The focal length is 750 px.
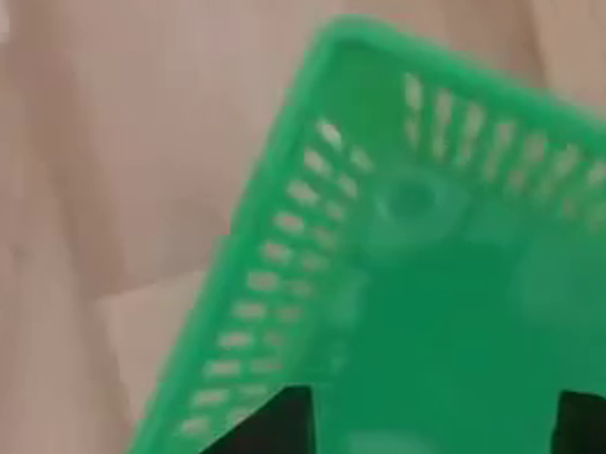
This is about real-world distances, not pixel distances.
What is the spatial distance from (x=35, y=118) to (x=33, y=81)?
1.1 cm

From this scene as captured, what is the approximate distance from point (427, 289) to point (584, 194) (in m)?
0.048

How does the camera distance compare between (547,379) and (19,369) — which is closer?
(547,379)

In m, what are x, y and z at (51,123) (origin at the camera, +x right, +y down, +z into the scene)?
(-0.070, -0.029, 0.222)

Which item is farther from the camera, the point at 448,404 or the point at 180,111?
the point at 180,111

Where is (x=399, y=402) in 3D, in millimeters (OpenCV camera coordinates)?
(26, 47, 196)

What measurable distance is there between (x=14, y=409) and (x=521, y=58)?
0.171m

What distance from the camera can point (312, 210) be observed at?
0.651 feet

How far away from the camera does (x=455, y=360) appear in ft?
0.638

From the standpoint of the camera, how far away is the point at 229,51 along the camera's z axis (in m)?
0.214

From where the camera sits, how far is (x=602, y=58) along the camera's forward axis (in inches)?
7.66

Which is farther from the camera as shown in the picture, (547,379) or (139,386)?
(139,386)

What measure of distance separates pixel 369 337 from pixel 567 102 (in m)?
0.082

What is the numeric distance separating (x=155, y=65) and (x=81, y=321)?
7.4cm

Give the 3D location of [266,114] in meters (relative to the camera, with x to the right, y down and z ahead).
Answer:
(-0.009, -0.031, 0.210)

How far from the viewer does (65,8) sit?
224 millimetres

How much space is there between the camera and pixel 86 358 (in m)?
0.214

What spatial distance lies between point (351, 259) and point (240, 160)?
0.041 meters

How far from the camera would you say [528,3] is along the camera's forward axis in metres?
0.200

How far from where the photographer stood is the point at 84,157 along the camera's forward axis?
219 mm

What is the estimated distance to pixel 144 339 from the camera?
0.693ft
